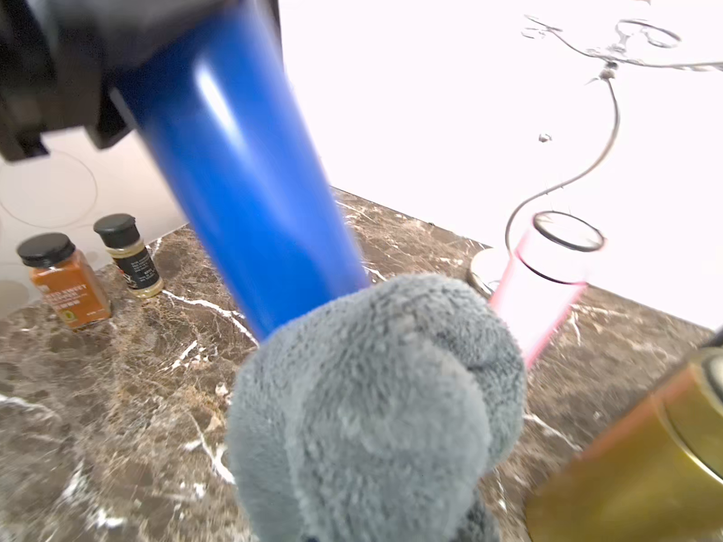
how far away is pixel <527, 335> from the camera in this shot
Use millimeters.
264mm, roughly.
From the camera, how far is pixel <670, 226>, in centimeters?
Roughly 46.3cm.
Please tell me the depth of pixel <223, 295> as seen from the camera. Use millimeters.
Somewhere near 463mm.
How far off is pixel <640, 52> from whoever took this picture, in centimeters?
Around 38.9cm.
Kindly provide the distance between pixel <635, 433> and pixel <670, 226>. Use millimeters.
Somewhere around 478mm.
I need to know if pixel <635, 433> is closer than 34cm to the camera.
Yep.
